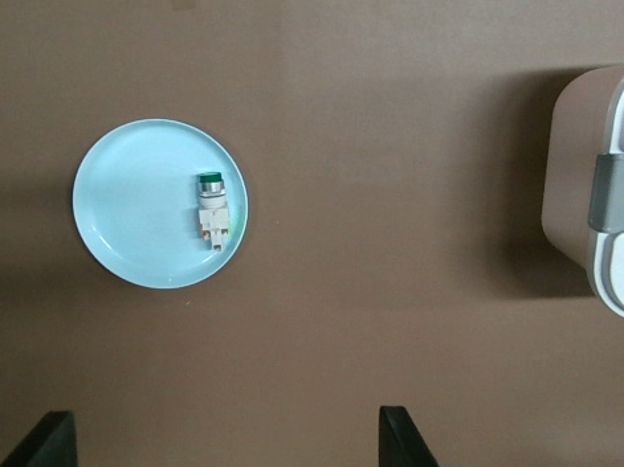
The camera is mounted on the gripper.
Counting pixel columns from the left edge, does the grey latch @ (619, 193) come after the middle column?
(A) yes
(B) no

(A) yes

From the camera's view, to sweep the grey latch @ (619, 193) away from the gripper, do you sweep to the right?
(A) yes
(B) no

(A) yes

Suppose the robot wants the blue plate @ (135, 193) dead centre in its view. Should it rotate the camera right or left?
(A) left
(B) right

(A) left

